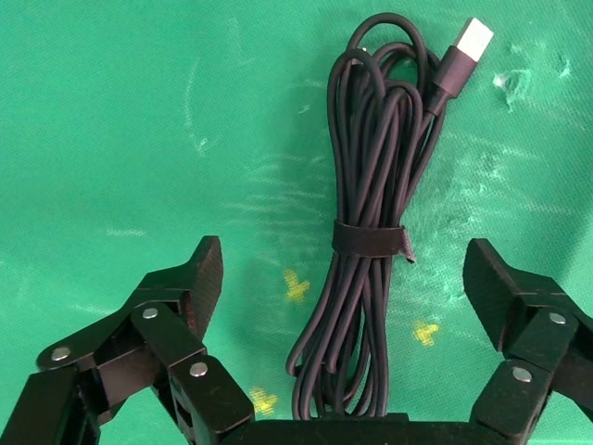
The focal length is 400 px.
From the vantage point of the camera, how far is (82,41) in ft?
0.569

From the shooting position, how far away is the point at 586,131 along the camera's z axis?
0.503ft

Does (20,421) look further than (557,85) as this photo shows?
No

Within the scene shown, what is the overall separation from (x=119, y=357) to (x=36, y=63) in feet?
0.465

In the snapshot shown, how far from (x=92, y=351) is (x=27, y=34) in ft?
0.488

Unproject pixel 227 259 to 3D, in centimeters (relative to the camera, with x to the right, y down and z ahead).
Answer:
(-3.1, 1.6, 18.3)

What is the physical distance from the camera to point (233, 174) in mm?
175

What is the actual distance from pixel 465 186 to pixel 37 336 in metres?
0.211

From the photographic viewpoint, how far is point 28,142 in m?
0.184

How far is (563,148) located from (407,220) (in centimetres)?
6.9

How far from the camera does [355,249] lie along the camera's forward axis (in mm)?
148

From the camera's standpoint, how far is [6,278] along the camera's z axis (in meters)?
0.197

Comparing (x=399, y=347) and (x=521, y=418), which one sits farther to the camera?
(x=399, y=347)

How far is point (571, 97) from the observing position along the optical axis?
0.152 m

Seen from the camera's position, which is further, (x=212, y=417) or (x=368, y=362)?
(x=368, y=362)

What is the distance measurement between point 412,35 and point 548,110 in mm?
63

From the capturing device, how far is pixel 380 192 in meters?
0.148

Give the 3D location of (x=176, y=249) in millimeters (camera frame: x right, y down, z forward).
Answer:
(-54, 12, 185)

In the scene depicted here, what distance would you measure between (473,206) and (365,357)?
7.8 centimetres

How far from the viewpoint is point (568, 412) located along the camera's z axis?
0.182m

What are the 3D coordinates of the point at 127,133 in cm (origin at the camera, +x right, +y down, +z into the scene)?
(-7.2, -3.8, 17.7)
